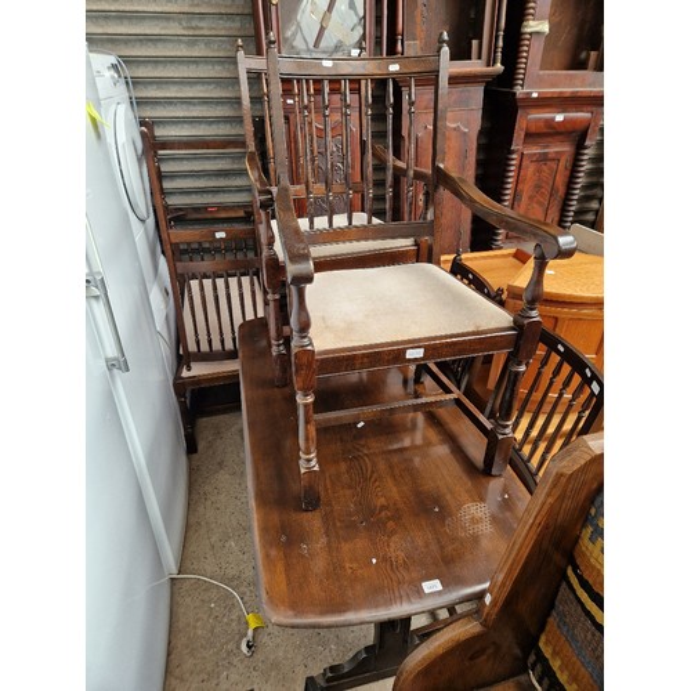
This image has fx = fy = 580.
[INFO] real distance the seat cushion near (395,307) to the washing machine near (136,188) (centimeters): 94.7
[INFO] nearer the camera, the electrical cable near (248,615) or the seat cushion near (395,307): seat cushion
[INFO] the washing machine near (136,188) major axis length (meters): 0.979
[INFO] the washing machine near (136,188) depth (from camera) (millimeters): 1657
